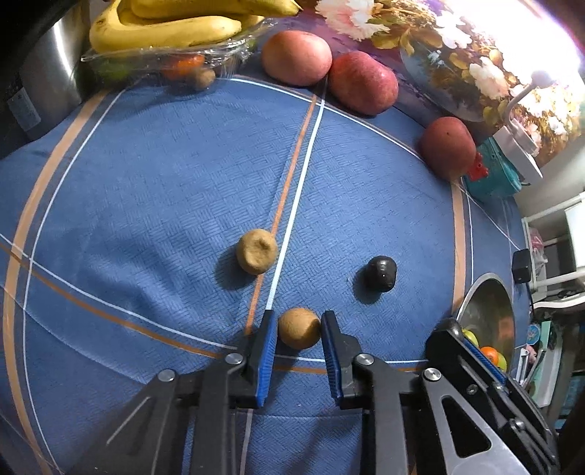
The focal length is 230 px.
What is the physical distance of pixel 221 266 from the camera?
5.30 inches

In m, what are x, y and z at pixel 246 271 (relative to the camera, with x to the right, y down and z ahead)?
(-0.029, 0.009, 0.130)

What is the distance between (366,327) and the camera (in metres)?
0.158

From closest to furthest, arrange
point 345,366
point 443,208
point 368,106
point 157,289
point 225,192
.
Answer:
1. point 345,366
2. point 157,289
3. point 225,192
4. point 368,106
5. point 443,208

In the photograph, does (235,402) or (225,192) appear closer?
(235,402)

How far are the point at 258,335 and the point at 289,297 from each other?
51 millimetres

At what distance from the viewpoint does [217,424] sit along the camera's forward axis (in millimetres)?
45

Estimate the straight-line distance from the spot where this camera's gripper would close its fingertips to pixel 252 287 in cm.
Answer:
3.2

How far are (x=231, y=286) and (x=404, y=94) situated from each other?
0.316 metres

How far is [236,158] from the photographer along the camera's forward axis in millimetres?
152

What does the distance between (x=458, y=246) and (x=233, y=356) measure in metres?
0.264

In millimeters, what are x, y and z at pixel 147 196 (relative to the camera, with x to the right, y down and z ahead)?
(-103, -42, 126)

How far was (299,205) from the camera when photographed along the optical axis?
0.524ft

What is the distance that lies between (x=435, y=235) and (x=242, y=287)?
19.7 centimetres

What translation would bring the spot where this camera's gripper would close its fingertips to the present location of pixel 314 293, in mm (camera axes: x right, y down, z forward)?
(12, -10, 19)

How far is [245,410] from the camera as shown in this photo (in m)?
0.119

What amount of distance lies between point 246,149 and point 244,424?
0.652ft

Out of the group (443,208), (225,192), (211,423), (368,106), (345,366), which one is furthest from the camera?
(443,208)

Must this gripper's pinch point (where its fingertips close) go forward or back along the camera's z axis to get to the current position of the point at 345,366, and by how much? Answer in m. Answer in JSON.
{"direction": "back", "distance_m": 0.056}

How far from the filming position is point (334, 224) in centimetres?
16.6

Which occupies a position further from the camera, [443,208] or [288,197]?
[443,208]

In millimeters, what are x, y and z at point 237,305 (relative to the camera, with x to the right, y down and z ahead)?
(-36, 30, 133)

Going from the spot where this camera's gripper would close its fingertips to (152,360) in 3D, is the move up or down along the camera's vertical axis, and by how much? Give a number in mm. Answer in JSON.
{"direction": "down", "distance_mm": 30}

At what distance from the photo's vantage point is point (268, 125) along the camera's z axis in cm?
16.5

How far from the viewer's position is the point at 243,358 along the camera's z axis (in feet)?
0.256

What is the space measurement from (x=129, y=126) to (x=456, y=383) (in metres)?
0.282

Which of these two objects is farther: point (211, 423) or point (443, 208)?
point (443, 208)
